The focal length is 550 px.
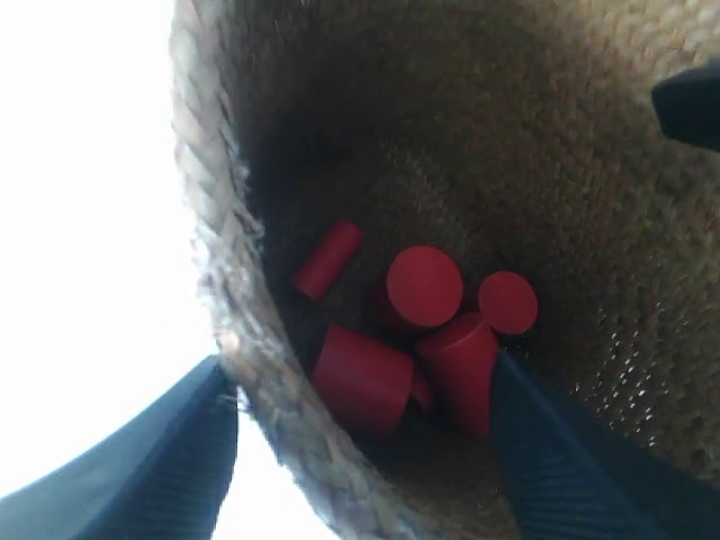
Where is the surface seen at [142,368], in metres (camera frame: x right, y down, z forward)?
(-0.131, 0.075, 0.339)

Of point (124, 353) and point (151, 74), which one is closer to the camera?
point (124, 353)

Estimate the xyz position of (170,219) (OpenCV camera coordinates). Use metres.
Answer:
(-0.126, -0.017, 0.374)

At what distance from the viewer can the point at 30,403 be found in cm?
31.8

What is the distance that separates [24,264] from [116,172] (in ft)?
0.266

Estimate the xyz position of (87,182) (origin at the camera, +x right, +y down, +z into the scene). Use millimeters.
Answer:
(-179, -41, 369)

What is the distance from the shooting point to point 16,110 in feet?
1.225

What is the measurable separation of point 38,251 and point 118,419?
4.55 inches

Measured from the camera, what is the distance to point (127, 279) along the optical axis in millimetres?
355

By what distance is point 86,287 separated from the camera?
347 mm

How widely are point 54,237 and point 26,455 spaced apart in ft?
0.421

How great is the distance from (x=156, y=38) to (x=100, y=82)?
2.19 inches

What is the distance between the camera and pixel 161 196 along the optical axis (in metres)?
0.378

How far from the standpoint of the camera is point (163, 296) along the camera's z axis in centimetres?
35.6

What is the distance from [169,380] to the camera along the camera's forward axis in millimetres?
340

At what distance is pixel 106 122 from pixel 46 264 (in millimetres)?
107

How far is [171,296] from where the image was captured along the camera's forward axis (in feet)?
1.171

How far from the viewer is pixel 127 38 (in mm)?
412

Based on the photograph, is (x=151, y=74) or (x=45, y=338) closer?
(x=45, y=338)

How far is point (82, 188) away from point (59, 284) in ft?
0.215
